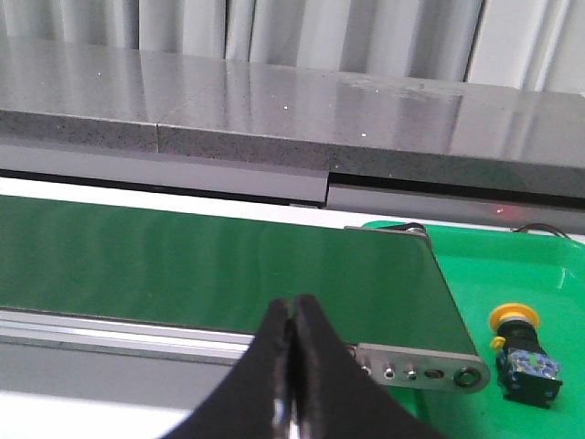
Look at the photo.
### Of the two, pixel [430, 377] and pixel [535, 51], which is closest to the camera?
pixel [430, 377]

### Of the two, pixel [85, 250] and pixel [480, 322], which is closest to the camera?
pixel [85, 250]

### Of the two, pixel [238, 392] and pixel [462, 414], which is closest to the camera?
pixel [238, 392]

### Depth of pixel [470, 276] from the viewer? Give it in inches.
about 18.6 in

### How far is pixel [480, 322] from pixel [85, 250]? Give it in inches.
about 13.4 in

